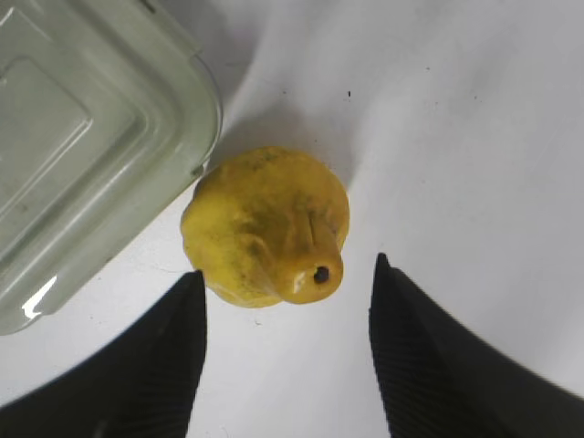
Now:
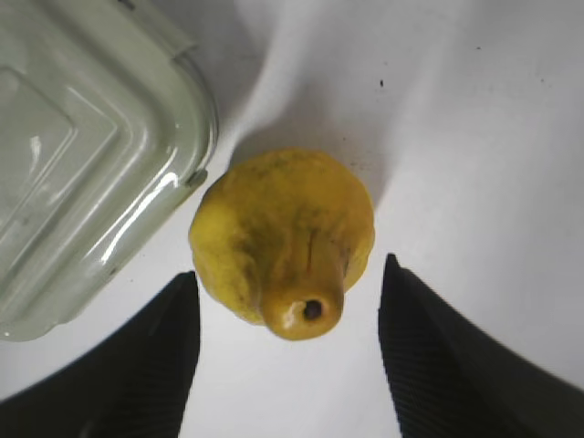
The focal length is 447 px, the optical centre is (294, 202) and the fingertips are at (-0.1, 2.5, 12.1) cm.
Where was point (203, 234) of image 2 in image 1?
[202, 221]
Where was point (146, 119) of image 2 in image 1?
[163, 112]
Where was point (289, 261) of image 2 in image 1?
[297, 236]
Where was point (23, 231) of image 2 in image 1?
[21, 218]
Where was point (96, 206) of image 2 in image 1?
[103, 192]
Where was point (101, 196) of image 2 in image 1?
[109, 182]
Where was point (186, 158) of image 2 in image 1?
[197, 148]
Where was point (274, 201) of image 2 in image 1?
[271, 189]
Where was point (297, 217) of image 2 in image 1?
[295, 202]
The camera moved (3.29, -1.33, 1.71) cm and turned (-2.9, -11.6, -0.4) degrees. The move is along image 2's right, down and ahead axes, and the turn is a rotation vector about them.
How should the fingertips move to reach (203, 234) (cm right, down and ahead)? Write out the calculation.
In image 1: (202, 221)
Lens distortion: small
Corrected for the turn = (202, 221) rotated by (2.9, 11.6, 0.4) degrees = (294, 198)
Disparity in x = 294 − 203 = 91 px
Pixels from centre = 294 − 294 = 0 px
Depth = (focal length × move right − pixels from centre × move ahead) ÷ disparity = (447 × 3.29 − 0 × 1.71) ÷ 91 = (1470.63 − 0) ÷ 91 = 1470.63 ÷ 91 = 16.2 cm
Right of the camera = (x − centre x) × depth ÷ focal length = (203 − 294) × 16.2 ÷ 447 = -3.3 cm
Down from the camera = (y − centre y) × depth ÷ focal length = (234 − 202) × 16.2 ÷ 447 = 1.2 cm
From the fingertips = (right, down, depth) − fingertips = (-3.3, 1.2, 16.2) − (-0.1, 2.5, 12.1) = (-3.2, -1.3, 4.1) cm
If I closed now, would that point be between the fingertips? no
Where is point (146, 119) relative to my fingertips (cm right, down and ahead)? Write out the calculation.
In image 1: (163, 112)
Lens distortion: small
Corrected for the turn = (163, 112) rotated by (2.9, 11.6, 0.4) degrees = (257, 91)
Disparity in x = 257 − 146 = 111 px
Pixels from centre = 257 − 294 = -37 px
Depth = (focal length × move right − pixels from centre × move ahead) ÷ disparity = (447 × 3.29 − (-37) × 1.71) ÷ 111 = (1470.63 − (-63.27)) ÷ 111 = 1533.9 ÷ 111 = 13.8 cm
Right of the camera = (x − centre x) × depth ÷ focal length = (146 − 294) × 13.8 ÷ 447 = -4.6 cm
Down from the camera = (y − centre y) × depth ÷ focal length = (119 − 202) × 13.8 ÷ 447 = -2.6 cm
From the fingertips = (right, down, depth) − fingertips = (-4.6, -2.6, 13.8) − (-0.1, 2.5, 12.1) = (-4.5, -5.1, 1.7) cm
If I closed now, would that point be between the fingertips? no
